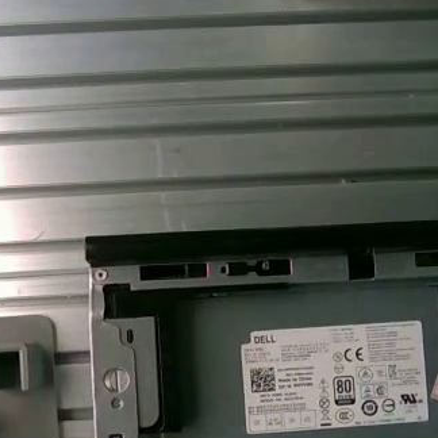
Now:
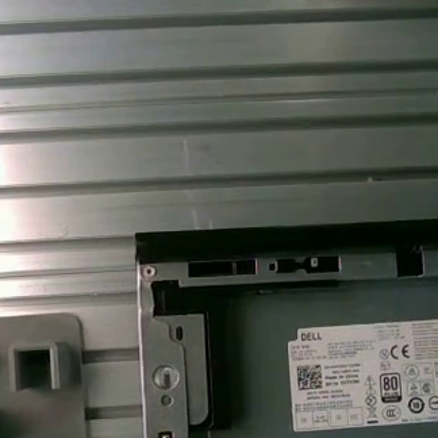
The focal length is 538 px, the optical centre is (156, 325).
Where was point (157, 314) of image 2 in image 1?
[107, 317]
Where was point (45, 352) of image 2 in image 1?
[15, 353]
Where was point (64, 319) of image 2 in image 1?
[36, 321]
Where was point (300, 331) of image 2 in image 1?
[253, 334]
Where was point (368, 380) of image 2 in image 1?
[321, 383]
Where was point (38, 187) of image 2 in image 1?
[14, 189]
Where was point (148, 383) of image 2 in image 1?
[98, 386]
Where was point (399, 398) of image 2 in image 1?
[352, 400]
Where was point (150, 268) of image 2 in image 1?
[102, 271]
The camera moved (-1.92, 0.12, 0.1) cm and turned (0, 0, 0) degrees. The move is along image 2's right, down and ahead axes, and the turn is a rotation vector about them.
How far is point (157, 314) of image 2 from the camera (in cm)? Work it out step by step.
Match in image 1: (107, 317)
Lens distortion: small
Corrected for the turn = (107, 317) rotated by (0, 0, 0) degrees = (107, 317)
Disparity in x = 107 − 157 = -50 px
Pixels from centre = 107 − 156 = -49 px
Depth = (focal length × move right − pixels from centre × move ahead) / disparity = (538 × (-1.92) − (-49) × 0.1) / (-50) = (-1032.96 − (-4.9)) / (-50) = -1028.06 / (-50) = 20.6 cm
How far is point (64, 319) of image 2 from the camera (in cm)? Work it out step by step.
Match in image 1: (36, 321)
Lens distortion: small
Corrected for the turn = (36, 321) rotated by (0, 0, 0) degrees = (36, 321)
Disparity in x = 36 − 64 = -28 px
Pixels from centre = 36 − 156 = -120 px
Depth = (focal length × move right − pixels from centre × move ahead) / disparity = (538 × (-1.92) − (-120) × 0.1) / (-28) = (-1032.96 − (-12)) / (-28) = -1020.96 / (-28) = 36.5 cm
